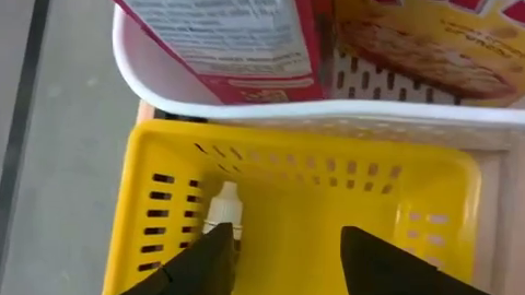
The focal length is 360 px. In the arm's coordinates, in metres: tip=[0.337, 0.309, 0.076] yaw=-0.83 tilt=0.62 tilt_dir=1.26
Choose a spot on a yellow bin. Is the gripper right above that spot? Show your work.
Yellow bin: at (298, 228)
Spot straight below the gripper: (317, 239)
Error right in the image ≈ -0.008 m
Error up in the image ≈ 0.005 m
Image right, in the arm's axes = (cos(yaw), sin(yaw)) = (cos(-0.83), sin(-0.83)) = (0.675, -0.738)
Image up, in the arm's axes = (-sin(yaw), cos(yaw)) = (0.738, 0.675)
Move = error right × image right + error up × image up = -0.008 × (0.675, -0.738) + 0.005 × (0.738, 0.675) = (-0.002, 0.009) m
Goal = tip + move = (0.337, 0.309) + (-0.002, 0.009) = (0.335, 0.318) m
Distance to move = √((-0.002)² + 0.009²) = 0.009 m
Lined up (within 0.02 m)? 0.009 < 0.02, so yes
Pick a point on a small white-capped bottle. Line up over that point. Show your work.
Small white-capped bottle: at (223, 209)
Spot straight below the gripper: (317, 239)
Error right in the image ≈ -0.038 m
Error up in the image ≈ 0.013 m
Image right, in the arm's axes = (cos(yaw), sin(yaw)) = (cos(-0.83), sin(-0.83)) = (0.675, -0.738)
Image up, in the arm's axes = (-sin(yaw), cos(yaw)) = (0.738, 0.675)
Move = error right × image right + error up × image up = -0.038 × (0.675, -0.738) + 0.013 × (0.738, 0.675) = (-0.016, 0.037) m
Goal = tip + move = (0.337, 0.309) + (-0.016, 0.037) = (0.321, 0.346) m
Distance to move = √((-0.016)² + 0.037²) = 0.040 m
Lined up before the move (within 0.02 m)? 0.040 ≥ 0.02, so no
